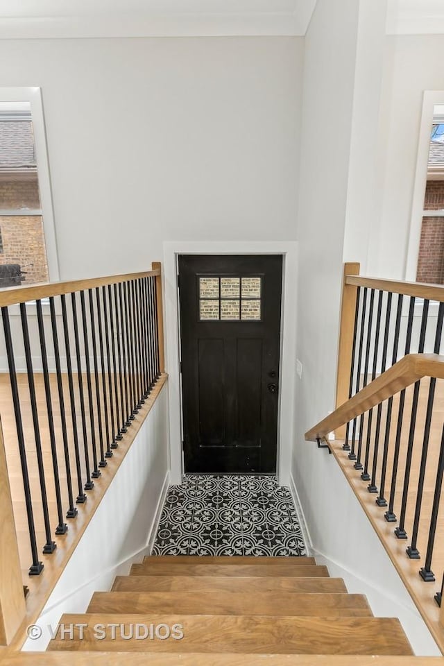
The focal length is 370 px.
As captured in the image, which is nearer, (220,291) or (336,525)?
(336,525)

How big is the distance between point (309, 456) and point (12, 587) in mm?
2347

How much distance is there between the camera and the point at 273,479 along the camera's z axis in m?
3.87

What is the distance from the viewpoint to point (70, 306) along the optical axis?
3391 mm

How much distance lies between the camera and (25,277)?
346 cm

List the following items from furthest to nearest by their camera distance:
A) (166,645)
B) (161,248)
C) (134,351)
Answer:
(161,248) > (134,351) > (166,645)

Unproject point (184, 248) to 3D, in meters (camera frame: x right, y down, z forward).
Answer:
(-0.34, -0.75, 3.32)

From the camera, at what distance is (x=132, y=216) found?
10.8 ft

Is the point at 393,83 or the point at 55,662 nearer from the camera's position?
the point at 55,662

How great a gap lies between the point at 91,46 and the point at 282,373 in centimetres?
322

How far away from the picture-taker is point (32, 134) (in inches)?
127

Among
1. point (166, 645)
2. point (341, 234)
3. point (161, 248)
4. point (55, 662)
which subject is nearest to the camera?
point (55, 662)

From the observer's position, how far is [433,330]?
326 cm

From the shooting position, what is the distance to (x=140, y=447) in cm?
266

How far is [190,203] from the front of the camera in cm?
328

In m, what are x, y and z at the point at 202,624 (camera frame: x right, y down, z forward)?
(-0.07, 1.02, 1.30)

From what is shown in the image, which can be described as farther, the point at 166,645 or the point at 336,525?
the point at 336,525

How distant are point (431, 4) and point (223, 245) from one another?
7.36ft

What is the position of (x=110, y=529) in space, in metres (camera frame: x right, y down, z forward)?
(-0.60, 1.05, 1.99)

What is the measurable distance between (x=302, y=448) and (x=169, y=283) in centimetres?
188

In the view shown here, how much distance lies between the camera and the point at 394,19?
249 centimetres

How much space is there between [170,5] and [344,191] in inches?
84.0

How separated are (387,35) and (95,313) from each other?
303 cm
